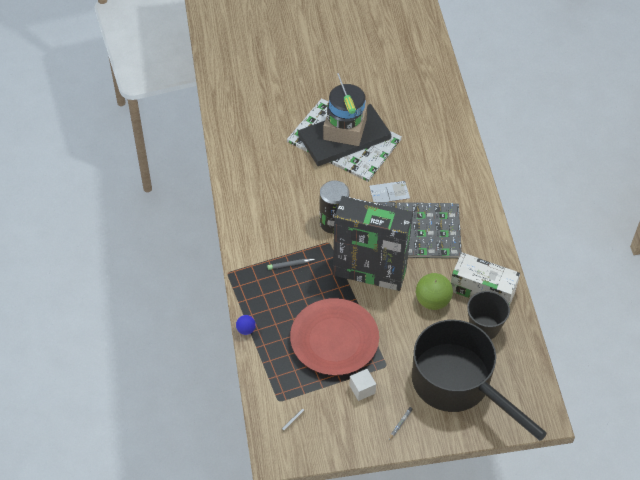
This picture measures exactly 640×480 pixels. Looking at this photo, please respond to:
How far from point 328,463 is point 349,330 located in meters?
0.315

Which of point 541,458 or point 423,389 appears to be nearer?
point 423,389

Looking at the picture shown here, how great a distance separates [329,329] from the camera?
2.658m

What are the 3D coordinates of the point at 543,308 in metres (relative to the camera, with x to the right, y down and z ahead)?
(0.661, 0.203, 3.629)

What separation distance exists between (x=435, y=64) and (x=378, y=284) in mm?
698

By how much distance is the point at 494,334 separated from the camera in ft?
8.622

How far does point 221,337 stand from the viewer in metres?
3.562

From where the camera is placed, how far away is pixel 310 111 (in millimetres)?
3016

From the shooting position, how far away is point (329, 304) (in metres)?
2.682

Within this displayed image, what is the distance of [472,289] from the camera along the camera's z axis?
268.1 cm

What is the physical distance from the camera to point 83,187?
3879 millimetres

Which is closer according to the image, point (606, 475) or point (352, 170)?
point (352, 170)

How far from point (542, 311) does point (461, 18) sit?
1.232 m

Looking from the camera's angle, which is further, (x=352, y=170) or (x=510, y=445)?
(x=352, y=170)

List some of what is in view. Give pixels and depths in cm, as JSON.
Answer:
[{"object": "card", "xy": [389, 192], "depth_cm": 288.2}, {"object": "box", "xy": [483, 278], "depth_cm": 265.7}]

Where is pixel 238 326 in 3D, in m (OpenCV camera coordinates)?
(-0.175, 0.185, 2.627)

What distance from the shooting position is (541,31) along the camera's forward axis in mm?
4299

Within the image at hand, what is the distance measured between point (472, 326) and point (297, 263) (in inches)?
17.10
